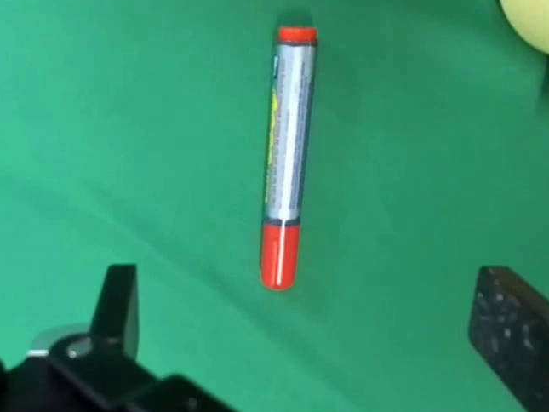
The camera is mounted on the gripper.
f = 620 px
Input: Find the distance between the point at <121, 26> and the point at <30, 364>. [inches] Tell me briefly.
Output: The point at <121, 26> and the point at <30, 364> sit about 8.0 in from each other.
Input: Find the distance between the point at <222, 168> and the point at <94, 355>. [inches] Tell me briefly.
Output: The point at <222, 168> and the point at <94, 355> sit about 8.1 in from each other.
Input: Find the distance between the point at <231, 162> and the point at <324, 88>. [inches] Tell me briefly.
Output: The point at <231, 162> and the point at <324, 88> sit about 2.2 in from each other.
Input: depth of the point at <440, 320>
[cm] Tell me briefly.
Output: The point at <440, 320> appears at a camera distance of 35.9 cm.
